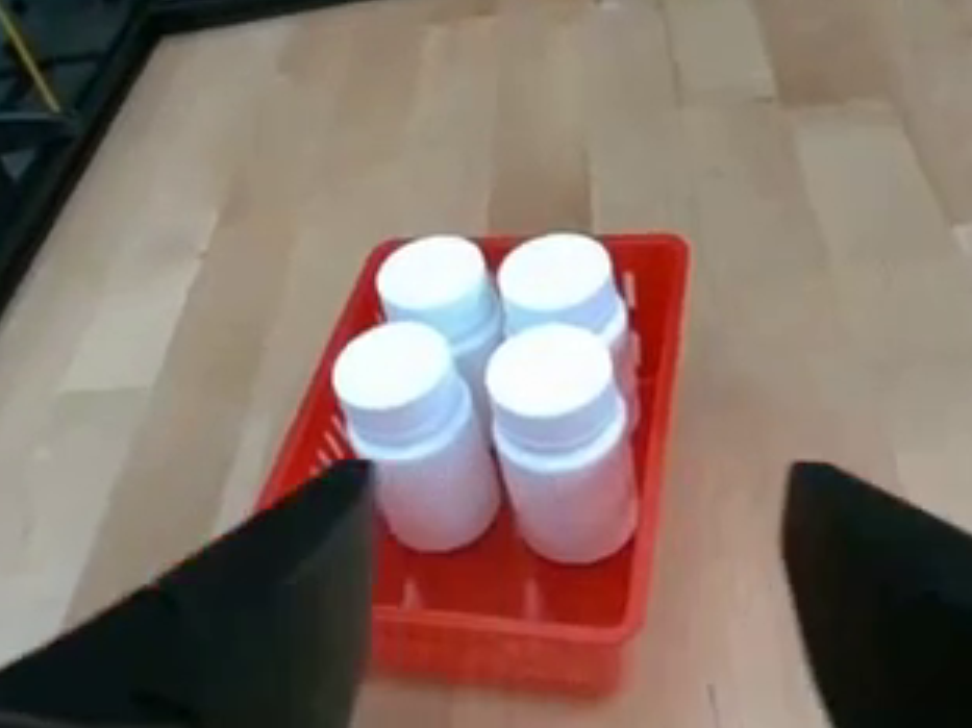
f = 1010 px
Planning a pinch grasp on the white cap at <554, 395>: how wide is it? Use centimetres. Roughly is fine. 4
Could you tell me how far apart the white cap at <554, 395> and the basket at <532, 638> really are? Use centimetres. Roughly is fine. 7
